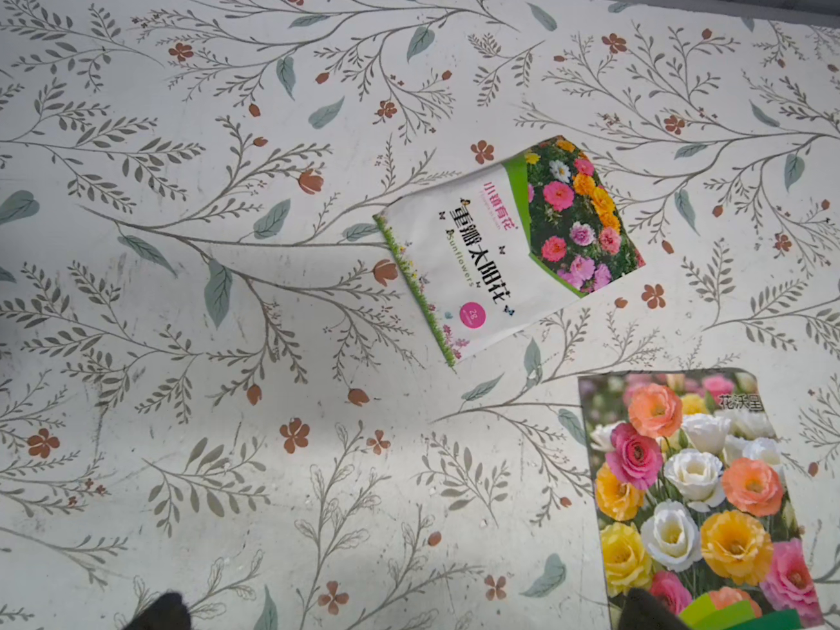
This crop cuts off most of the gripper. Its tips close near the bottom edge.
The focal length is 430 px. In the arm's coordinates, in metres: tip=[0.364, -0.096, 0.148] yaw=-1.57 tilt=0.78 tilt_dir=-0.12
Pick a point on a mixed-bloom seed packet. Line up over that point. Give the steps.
Mixed-bloom seed packet: at (695, 505)
Spot straight below the gripper: (366, 555)
Error right in the image ≈ 0.186 m
Error up in the image ≈ 0.023 m
Image right, in the arm's axes = (cos(yaw), sin(yaw)) = (cos(-1.57), sin(-1.57)) = (0.001, -1.000)
Image up, in the arm's axes = (-sin(yaw), cos(yaw)) = (1.000, 0.001)
Move = error right × image right + error up × image up = 0.186 × (0.001, -1.000) + 0.023 × (1.000, 0.001) = (0.023, -0.186) m
New position = tip + move = (0.364, -0.096) + (0.023, -0.186) = (0.387, -0.282) m
Length of the move = √(0.023² + (-0.186)²) = 0.187 m
Lined up before moving (within 0.02 m)? 0.187 ≥ 0.02, so no
